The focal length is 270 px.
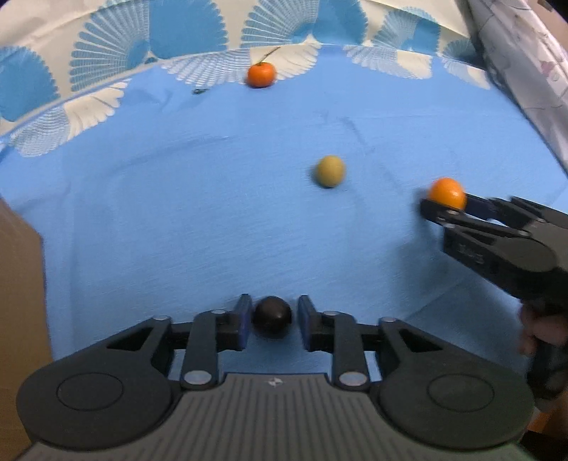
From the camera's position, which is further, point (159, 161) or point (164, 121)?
point (164, 121)

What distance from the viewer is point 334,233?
0.202 meters

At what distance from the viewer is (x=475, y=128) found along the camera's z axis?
0.317 metres

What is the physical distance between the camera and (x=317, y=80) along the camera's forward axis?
32.6cm

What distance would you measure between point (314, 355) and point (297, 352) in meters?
0.011

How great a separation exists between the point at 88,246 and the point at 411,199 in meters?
0.296

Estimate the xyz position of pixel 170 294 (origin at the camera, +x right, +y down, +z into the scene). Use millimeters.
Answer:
(-75, 40, 172)

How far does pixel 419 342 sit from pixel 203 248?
0.157m

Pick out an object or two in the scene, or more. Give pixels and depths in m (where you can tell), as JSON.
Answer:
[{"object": "small dark round fruit", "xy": [272, 316], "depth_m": 0.150}, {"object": "yellow-green round fruit", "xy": [330, 171], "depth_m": 0.218}, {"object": "stem", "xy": [270, 53], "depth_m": 0.348}, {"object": "brown cardboard box", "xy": [18, 284]}]

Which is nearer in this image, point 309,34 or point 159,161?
point 159,161

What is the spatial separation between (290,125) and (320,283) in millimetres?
176

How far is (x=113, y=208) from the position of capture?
8.05 inches

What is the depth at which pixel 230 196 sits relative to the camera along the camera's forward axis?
215mm

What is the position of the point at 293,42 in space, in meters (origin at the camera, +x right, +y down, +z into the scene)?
(0.029, -0.362, 0.393)

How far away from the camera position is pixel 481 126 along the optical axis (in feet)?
1.068

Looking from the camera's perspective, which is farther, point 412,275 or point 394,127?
point 394,127

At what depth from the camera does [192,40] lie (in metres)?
0.327

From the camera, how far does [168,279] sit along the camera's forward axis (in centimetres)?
17.7
